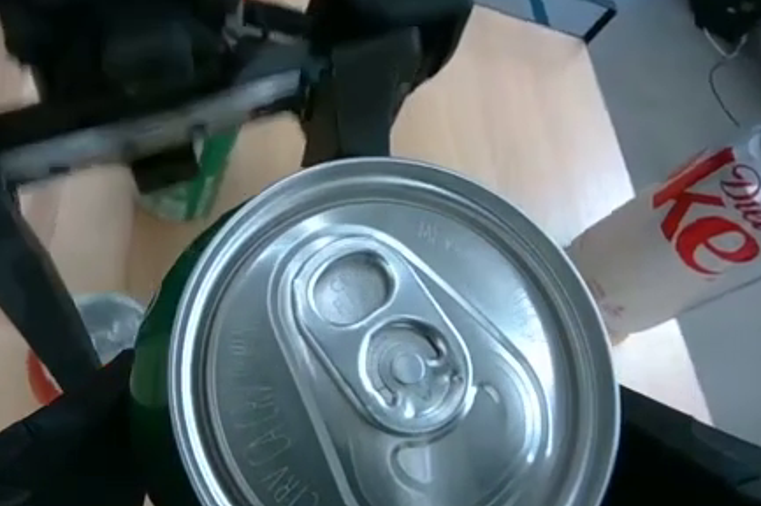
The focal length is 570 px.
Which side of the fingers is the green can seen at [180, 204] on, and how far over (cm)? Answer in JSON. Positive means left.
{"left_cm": 9.6}
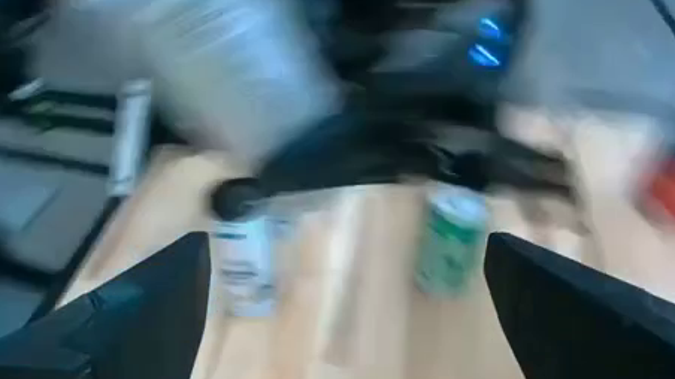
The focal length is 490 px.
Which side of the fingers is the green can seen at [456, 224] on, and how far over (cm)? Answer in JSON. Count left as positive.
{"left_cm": -11.9}
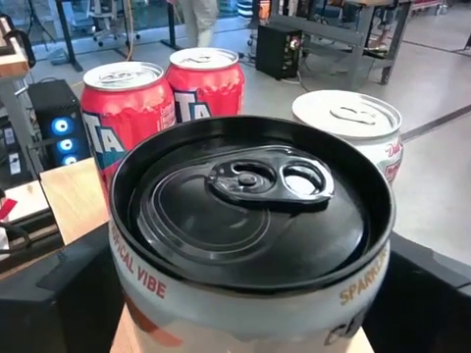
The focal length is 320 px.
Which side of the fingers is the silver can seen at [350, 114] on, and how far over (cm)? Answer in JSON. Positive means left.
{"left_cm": -6.1}
